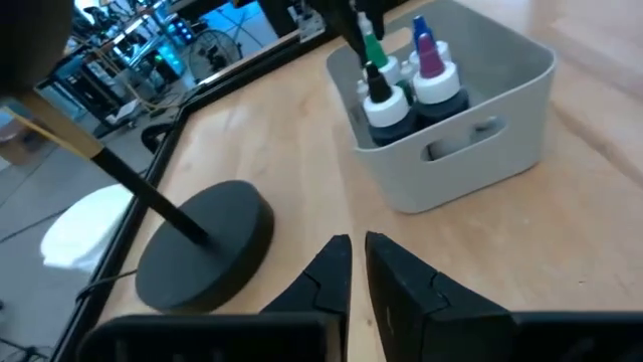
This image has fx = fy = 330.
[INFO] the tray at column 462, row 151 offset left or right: Right 0.082 m.
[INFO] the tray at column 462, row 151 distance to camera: 0.218 m.
